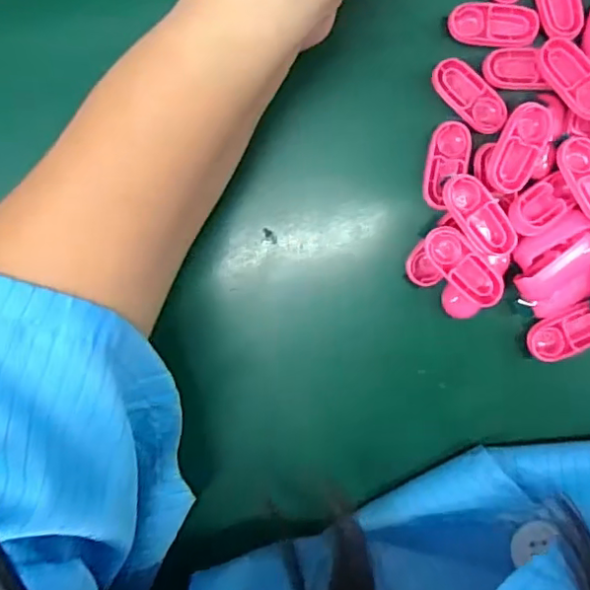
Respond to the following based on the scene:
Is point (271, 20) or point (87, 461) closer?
point (271, 20)

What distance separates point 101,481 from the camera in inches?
7.78

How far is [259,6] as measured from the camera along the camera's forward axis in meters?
0.155

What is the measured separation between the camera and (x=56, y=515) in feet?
0.610

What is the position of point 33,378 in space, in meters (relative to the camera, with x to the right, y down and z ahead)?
(-0.072, 0.020, 0.188)

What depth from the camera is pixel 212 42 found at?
6.38 inches

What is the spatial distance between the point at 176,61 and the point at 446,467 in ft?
0.580

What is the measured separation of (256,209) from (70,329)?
0.102 metres

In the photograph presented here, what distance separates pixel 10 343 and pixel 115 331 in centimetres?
2.7

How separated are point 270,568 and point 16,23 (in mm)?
269

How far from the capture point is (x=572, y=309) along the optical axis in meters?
0.212

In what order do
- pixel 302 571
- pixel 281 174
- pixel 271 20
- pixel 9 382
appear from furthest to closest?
pixel 281 174 > pixel 302 571 > pixel 9 382 > pixel 271 20

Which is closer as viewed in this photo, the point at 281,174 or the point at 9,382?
the point at 9,382

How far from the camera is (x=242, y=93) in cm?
17.1

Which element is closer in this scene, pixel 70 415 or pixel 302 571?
pixel 70 415

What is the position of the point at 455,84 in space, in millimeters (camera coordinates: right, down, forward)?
(61, -81, 203)

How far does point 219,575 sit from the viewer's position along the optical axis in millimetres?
226

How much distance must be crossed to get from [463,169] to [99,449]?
0.495 ft

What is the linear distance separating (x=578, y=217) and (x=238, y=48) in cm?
13.5

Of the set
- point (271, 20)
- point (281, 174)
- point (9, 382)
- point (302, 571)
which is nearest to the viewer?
point (271, 20)

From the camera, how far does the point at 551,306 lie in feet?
0.701

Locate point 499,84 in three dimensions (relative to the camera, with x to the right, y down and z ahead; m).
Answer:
(0.078, -0.081, 0.200)

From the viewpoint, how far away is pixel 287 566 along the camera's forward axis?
22.8 centimetres
